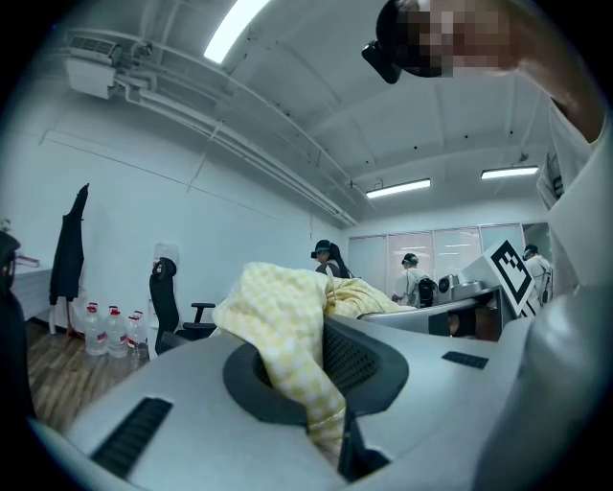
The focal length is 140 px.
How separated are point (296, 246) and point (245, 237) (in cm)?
104.5

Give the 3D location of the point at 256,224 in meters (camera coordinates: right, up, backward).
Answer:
(-0.792, 0.297, -2.174)

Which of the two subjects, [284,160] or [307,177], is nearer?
[284,160]

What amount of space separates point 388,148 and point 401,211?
1498 mm

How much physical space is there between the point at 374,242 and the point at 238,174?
10.573 feet

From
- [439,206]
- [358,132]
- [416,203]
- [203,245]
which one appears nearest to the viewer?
[203,245]

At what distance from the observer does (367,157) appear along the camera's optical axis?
262.0 cm

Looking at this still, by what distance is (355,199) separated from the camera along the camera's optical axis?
3.832 meters

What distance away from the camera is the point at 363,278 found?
11.081 ft

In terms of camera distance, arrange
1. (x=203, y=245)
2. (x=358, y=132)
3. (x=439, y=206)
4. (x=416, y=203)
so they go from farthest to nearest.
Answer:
(x=416, y=203), (x=439, y=206), (x=358, y=132), (x=203, y=245)

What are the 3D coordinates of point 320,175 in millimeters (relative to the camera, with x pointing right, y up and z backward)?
(322, 1658, -3276)

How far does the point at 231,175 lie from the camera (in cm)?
188.0

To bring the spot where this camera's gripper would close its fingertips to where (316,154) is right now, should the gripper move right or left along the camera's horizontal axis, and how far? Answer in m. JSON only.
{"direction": "right", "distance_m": 0.191}

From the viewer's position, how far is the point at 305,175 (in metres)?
2.894

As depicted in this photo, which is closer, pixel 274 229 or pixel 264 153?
pixel 264 153

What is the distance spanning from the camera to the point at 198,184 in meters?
1.537

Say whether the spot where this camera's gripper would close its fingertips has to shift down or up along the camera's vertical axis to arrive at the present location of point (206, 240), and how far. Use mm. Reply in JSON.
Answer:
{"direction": "up", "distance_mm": 100}

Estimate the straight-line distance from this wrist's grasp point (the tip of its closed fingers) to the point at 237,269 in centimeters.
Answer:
205.9

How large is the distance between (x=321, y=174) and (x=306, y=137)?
3.463 ft

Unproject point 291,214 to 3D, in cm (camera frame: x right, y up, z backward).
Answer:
(-29.8, 57.5, -276.3)

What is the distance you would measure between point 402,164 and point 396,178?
0.642 metres

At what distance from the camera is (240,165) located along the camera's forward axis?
78.43 inches

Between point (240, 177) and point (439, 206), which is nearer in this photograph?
point (240, 177)

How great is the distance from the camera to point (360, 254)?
3.562 m

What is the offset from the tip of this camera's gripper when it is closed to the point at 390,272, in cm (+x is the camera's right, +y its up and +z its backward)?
(188.0, -60.4, -287.4)

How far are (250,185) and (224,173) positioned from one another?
0.442 meters

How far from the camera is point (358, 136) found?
218.1 centimetres
